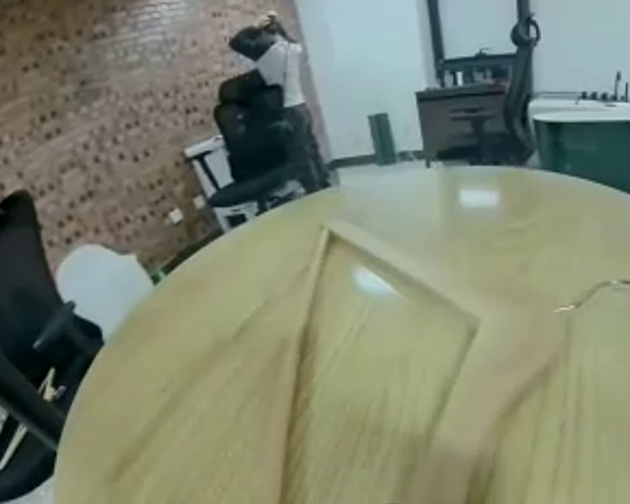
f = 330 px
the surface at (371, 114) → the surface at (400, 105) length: 0.41 m.
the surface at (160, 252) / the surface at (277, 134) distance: 1.61 m.
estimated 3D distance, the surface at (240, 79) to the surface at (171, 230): 1.56 m.
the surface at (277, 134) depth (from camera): 3.01 m.
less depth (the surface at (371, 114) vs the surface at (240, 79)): The surface at (240, 79).
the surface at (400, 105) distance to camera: 4.38 m.
